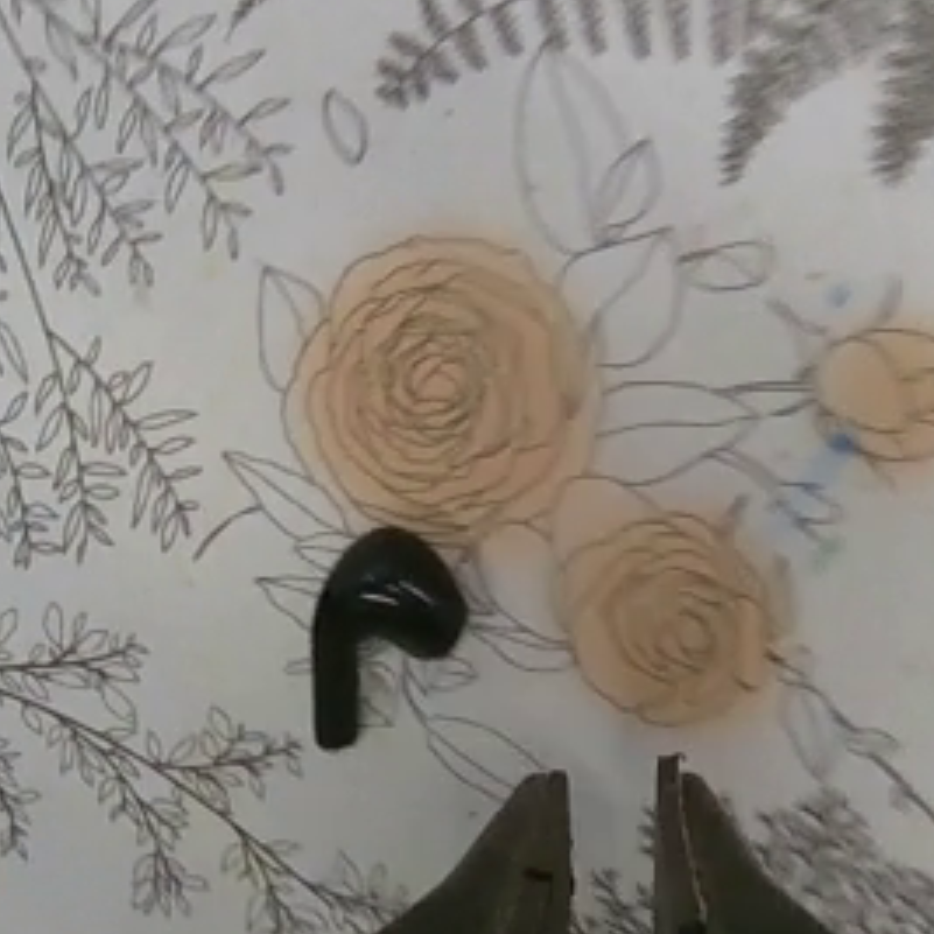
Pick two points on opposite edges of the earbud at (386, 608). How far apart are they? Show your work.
Actual size ≈ 2.4 cm
Endpoints: (311, 682), (439, 558)
Size in the image = √((439 − 311)² + (682 − 558)²) = 178 px
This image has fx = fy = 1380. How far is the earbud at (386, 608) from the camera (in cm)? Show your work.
Depth = focal length × actual size ÷ size in the image = 1380 × 2.4 ÷ 178 = 18.6 cm
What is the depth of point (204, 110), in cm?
17.8
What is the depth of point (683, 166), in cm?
16.8
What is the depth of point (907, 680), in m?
0.171
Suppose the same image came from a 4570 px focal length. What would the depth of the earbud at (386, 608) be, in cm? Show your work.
Depth = focal length × actual size ÷ size in the image = 4570 × 2.4 ÷ 178 = 61.6 cm
